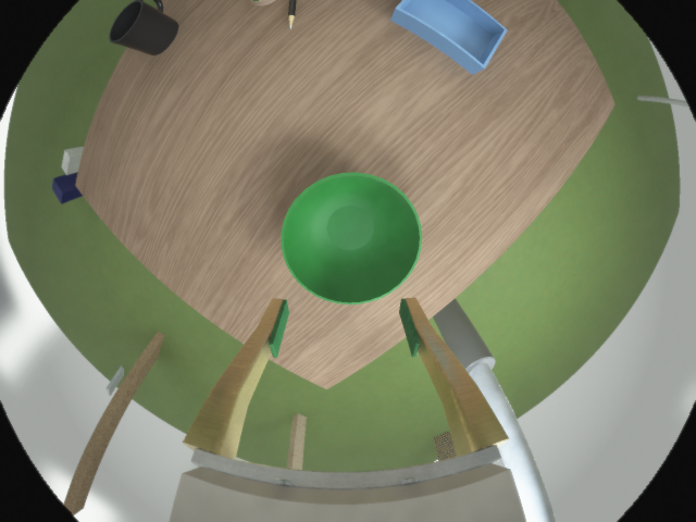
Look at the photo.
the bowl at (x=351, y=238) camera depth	30.8 centimetres
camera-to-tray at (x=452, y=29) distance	17.8 centimetres
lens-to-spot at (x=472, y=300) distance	124.2 centimetres
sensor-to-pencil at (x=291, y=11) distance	16.4 centimetres
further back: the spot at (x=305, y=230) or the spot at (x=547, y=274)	The spot at (x=547, y=274)
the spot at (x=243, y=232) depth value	30.3 centimetres
